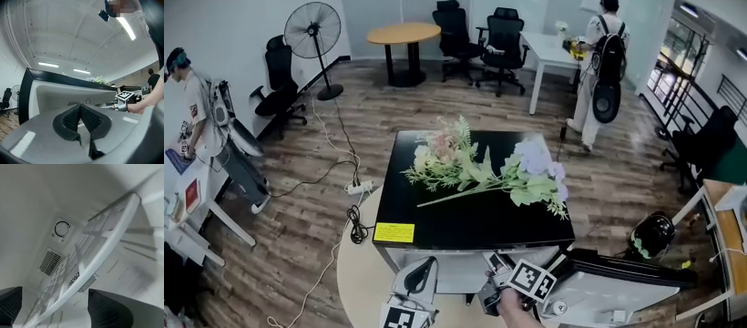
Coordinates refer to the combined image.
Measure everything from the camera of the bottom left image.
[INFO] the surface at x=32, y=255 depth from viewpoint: 21.0 cm
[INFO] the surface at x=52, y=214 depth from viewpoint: 19.9 cm
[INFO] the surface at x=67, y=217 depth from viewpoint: 20.6 cm
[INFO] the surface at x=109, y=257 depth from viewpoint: 24.5 cm
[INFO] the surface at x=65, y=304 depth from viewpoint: 26.6 cm
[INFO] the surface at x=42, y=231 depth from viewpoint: 20.4 cm
